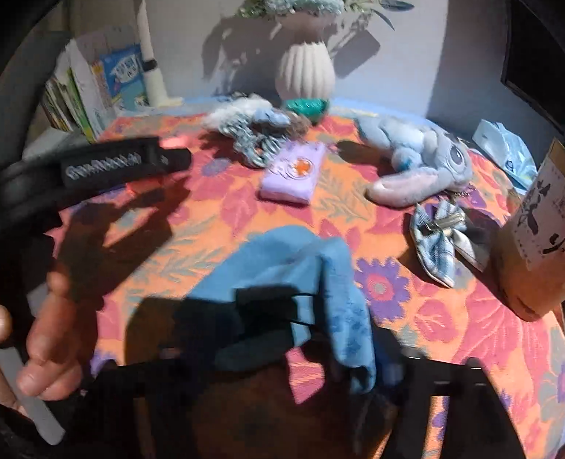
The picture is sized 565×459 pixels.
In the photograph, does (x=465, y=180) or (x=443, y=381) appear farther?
(x=465, y=180)

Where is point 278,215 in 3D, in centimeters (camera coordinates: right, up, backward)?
(-0.3, 1.0, -16.9)

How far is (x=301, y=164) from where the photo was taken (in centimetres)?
17.9

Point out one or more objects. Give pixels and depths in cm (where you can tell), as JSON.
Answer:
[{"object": "blue cloth", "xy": [297, 279], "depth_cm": 8.2}, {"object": "checked bow", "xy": [443, 239], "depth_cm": 13.2}, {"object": "vase", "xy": [306, 69], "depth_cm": 26.3}, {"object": "carton", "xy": [538, 243]}]

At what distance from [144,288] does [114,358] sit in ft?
0.18

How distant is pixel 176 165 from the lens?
137 mm

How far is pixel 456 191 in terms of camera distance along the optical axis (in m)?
0.17

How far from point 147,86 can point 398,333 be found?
629mm

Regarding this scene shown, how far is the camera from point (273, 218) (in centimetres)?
16.7

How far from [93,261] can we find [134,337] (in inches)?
3.65

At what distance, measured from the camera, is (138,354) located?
0.10 metres

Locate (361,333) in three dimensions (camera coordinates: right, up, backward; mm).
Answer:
(32, -41, -80)

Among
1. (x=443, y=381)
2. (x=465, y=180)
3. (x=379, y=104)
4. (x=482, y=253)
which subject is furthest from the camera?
(x=379, y=104)

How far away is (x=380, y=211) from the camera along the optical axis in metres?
0.17

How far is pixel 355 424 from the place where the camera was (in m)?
0.07

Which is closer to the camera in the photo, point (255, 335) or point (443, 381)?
point (443, 381)

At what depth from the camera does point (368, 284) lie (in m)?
0.13

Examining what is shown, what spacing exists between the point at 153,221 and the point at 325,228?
0.14 m
